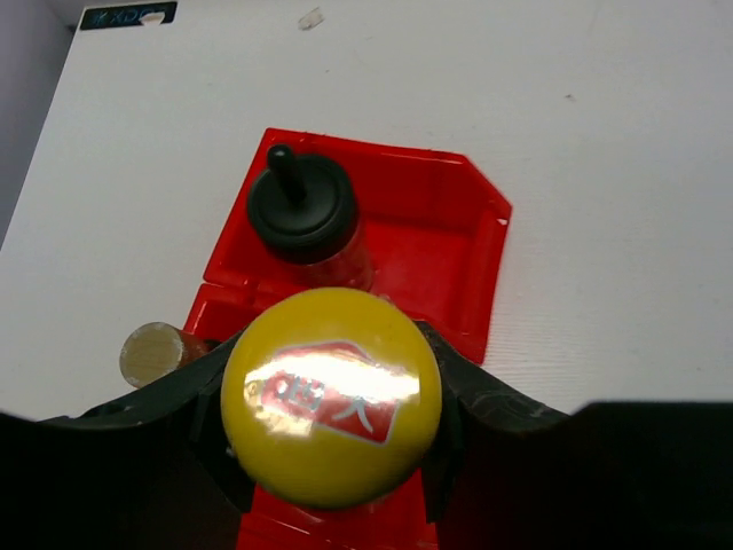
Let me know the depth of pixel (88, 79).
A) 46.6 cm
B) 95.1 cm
A
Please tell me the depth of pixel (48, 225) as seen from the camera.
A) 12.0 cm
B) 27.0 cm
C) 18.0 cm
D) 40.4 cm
D
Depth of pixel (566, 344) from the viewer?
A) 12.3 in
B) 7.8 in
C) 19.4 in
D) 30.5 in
A
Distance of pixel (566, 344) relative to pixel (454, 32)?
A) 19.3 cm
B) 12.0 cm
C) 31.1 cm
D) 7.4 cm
C
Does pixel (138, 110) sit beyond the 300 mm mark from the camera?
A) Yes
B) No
A
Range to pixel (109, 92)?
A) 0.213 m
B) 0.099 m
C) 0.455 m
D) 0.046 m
C
